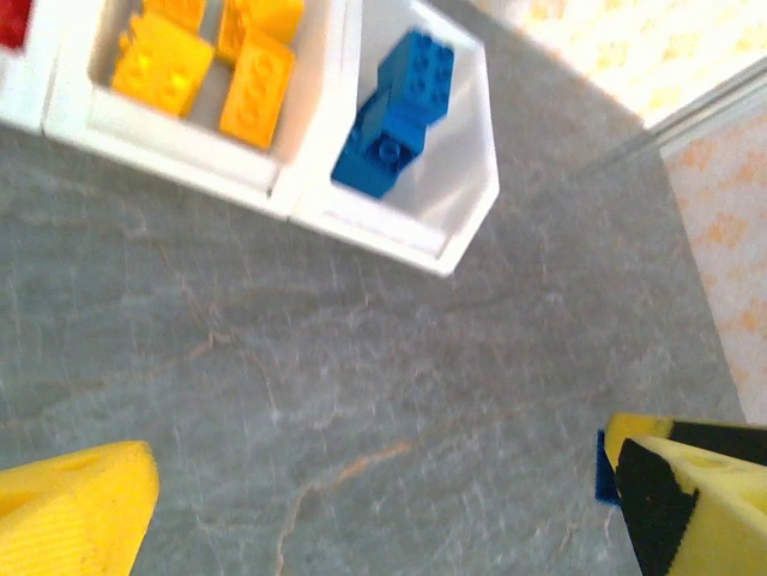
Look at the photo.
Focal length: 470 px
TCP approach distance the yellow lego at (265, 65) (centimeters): 25.4
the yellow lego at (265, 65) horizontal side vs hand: left
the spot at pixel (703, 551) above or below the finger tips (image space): below
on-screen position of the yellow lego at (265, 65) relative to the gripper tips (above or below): above
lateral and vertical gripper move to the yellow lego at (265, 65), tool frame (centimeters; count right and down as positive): (-7.5, -7.0)
